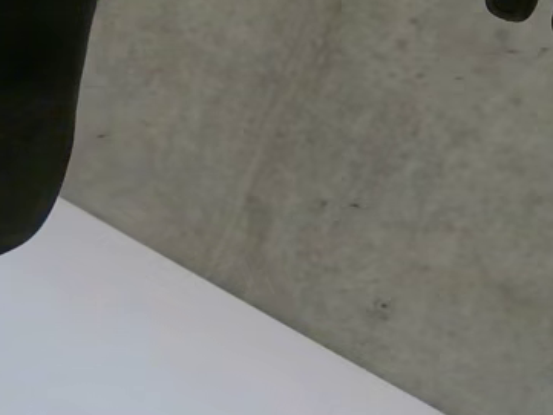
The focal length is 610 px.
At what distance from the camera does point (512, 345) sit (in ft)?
2.101

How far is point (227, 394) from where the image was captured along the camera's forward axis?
56.7 cm

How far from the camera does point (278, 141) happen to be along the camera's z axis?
0.714 meters

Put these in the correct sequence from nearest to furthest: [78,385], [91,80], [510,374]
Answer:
[78,385] < [510,374] < [91,80]

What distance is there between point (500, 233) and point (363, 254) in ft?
0.504

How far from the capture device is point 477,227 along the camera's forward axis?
639 mm

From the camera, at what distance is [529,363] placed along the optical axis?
2.086ft

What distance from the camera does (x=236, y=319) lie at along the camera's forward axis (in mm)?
706

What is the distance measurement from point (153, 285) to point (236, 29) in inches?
12.33

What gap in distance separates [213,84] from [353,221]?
236 mm

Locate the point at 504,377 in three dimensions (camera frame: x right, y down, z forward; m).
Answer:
(0.249, 0.185, 0.648)

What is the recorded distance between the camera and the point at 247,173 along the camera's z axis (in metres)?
0.734

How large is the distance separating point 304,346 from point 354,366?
0.206 ft

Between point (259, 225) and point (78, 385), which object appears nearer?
point (78, 385)

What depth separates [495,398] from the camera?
0.654 metres

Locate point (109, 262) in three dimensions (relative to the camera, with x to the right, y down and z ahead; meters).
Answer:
(-0.189, 0.062, 0.717)

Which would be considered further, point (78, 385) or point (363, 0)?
point (363, 0)

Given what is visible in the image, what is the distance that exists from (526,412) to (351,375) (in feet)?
0.633

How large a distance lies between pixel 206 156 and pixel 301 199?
0.435 ft

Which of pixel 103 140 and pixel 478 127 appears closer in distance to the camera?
pixel 478 127

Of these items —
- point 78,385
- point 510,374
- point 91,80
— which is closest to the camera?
point 78,385

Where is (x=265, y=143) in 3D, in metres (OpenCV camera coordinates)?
(-0.012, -0.077, 0.720)

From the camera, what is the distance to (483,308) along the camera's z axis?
647 mm
